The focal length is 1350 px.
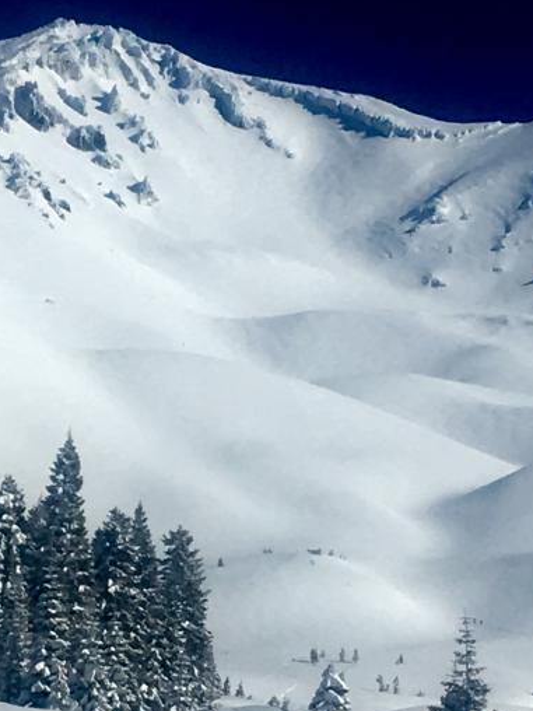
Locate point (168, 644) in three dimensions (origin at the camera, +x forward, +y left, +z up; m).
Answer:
(66.78, 4.89, -14.45)

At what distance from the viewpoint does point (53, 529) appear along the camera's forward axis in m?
61.7

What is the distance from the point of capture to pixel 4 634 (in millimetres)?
56669

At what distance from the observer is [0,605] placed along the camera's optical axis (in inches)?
2312

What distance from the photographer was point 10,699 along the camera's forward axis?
5589 cm

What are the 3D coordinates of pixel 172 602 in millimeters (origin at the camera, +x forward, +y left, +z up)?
(70380, 4931, -13013)

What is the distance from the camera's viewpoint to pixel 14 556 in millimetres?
60931

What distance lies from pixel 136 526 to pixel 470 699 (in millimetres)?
24971

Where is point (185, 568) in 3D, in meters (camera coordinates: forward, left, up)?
(73.51, 4.46, -11.73)

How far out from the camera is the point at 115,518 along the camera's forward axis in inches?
2720

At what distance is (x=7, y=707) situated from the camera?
159 ft

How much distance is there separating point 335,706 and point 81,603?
1408 cm

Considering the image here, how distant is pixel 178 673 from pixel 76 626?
8.21m

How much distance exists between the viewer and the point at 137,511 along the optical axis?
235ft

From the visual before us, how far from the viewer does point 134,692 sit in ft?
203
